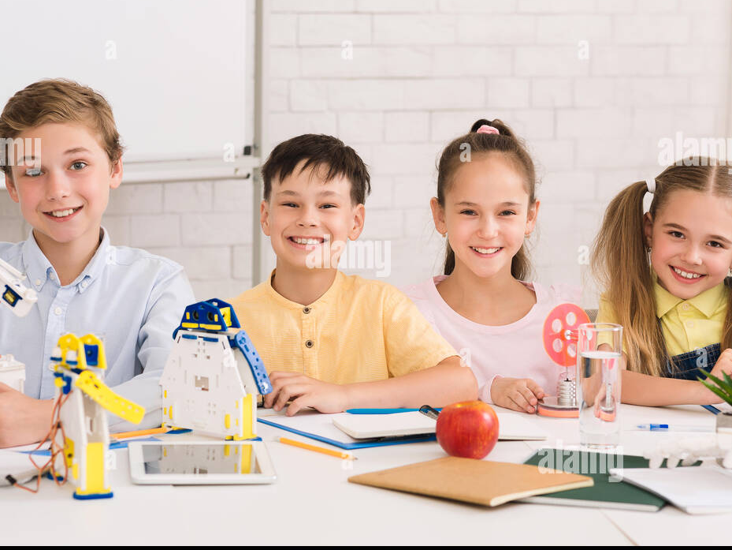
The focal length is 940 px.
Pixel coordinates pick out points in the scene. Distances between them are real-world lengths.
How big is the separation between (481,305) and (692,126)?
6.98 feet

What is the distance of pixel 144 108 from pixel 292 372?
1557 millimetres

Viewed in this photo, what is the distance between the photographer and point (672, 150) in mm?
3777

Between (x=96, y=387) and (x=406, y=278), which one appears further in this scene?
(x=406, y=278)

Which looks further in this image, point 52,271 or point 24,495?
point 52,271

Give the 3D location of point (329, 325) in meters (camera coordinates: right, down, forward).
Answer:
(-0.07, 0.10, 1.89)

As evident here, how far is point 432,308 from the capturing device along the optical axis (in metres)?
2.09

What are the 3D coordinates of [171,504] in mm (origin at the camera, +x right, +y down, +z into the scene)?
(-233, 274, 1110)

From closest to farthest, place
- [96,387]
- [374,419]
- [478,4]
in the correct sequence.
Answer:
[96,387], [374,419], [478,4]

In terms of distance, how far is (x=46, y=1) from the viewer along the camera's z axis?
9.17 ft

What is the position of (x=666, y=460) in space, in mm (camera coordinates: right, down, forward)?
(419, 258, 1307)

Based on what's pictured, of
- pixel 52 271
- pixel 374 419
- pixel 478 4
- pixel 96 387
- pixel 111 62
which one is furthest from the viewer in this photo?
pixel 478 4

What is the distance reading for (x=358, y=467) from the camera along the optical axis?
4.24 ft

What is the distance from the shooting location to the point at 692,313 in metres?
2.00

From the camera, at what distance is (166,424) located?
1413 mm

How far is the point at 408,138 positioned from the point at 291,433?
7.42ft

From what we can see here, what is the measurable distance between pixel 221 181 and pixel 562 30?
1.45 metres

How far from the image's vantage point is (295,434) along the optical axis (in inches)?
58.5

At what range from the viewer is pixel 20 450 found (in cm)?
134

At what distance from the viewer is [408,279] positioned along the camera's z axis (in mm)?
3653

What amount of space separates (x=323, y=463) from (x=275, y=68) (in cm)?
242

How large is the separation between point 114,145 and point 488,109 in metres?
2.04
